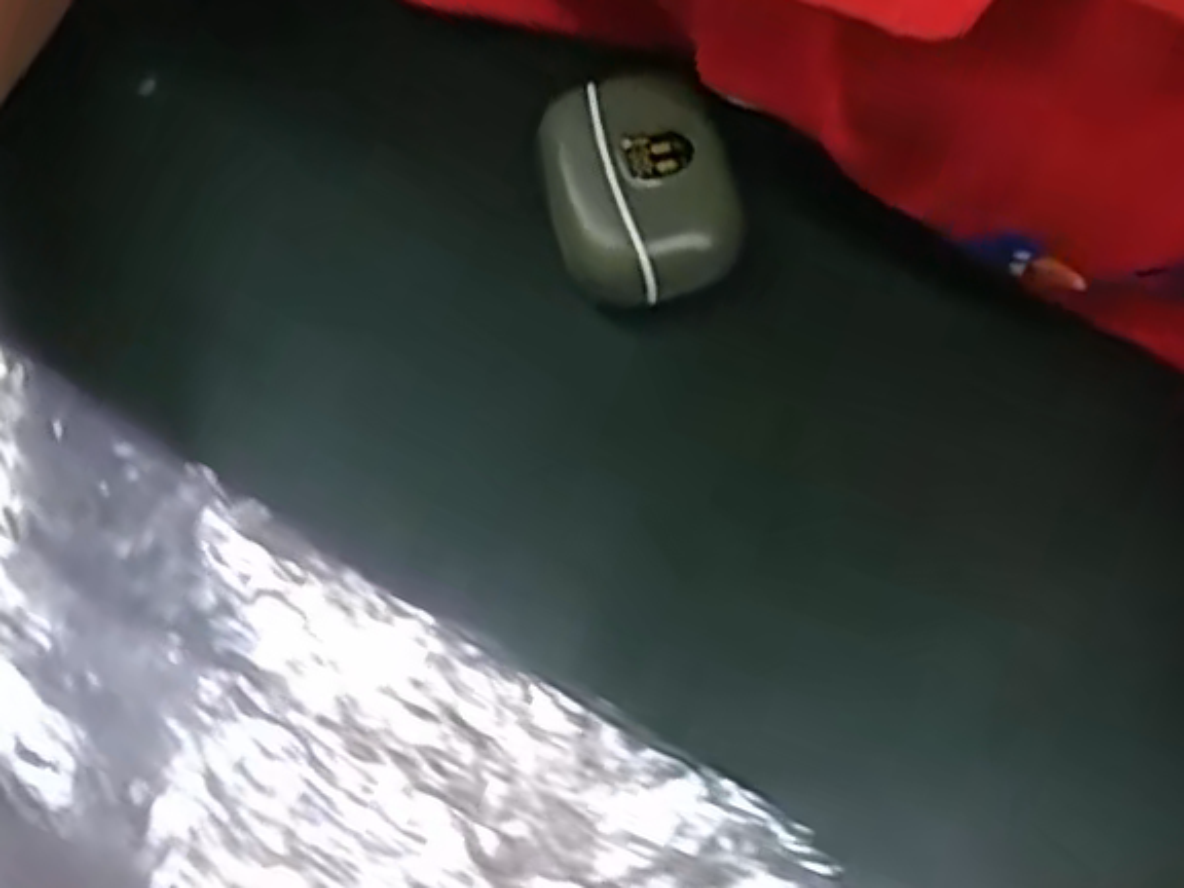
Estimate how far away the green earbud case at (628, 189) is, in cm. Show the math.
Edges: (603, 78), (674, 300)
Actual span ≈ 5.8 cm
Apparent span = √((674 − 603)² + (300 − 78)²) = 233 px
Focal length ≈ 1250 px
Distance from the camera = focal length × actual span ÷ apparent span = 1250 × 5.8 ÷ 233 = 31.1 cm
